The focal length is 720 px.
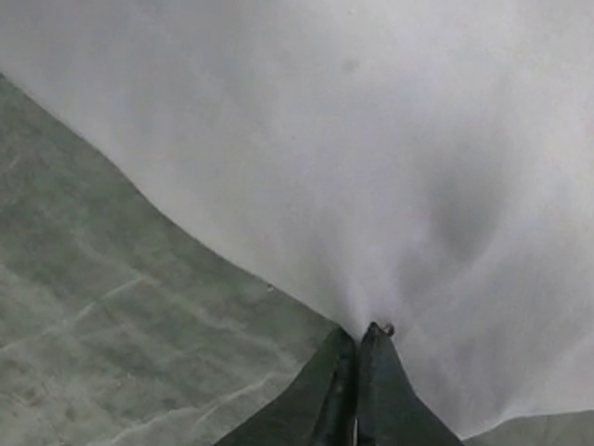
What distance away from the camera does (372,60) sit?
13.1 cm

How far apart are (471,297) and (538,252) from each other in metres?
0.016

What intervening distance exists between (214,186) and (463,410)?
0.068 m

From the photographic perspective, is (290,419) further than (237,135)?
No

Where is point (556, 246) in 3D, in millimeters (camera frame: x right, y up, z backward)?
(50, -5, -135)

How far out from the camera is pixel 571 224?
0.437 feet

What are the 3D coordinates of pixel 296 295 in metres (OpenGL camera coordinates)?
(0.000, -0.015, -0.146)

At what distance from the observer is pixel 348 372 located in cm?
11.6

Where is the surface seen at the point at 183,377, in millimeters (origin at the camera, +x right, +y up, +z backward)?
(-24, -33, -156)

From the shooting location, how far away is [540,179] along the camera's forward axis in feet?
0.434

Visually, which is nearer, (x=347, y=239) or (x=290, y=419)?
(x=290, y=419)

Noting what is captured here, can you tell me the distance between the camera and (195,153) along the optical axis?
0.458 ft

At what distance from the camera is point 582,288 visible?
13.6 cm

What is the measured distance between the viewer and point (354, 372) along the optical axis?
0.117m

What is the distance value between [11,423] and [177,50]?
0.090 meters

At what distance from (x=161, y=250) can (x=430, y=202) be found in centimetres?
5.5

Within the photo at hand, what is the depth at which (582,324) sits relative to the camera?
13.7 cm

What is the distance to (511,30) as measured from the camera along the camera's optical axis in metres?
0.127

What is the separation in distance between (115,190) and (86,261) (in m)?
0.016

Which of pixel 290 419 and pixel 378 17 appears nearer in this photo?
pixel 290 419

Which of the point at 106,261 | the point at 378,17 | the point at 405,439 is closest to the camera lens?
the point at 405,439

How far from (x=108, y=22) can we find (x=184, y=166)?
0.029m

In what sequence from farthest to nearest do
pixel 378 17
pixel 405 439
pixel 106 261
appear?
pixel 106 261 > pixel 378 17 > pixel 405 439
